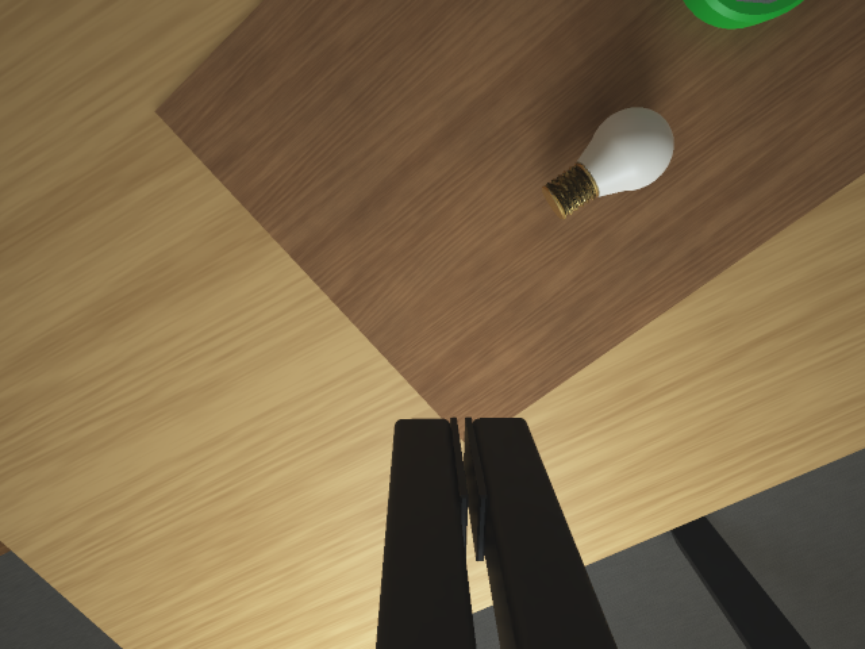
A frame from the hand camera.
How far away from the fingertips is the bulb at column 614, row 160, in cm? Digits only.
22.7

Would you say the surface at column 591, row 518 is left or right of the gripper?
right

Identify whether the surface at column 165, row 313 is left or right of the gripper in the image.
left

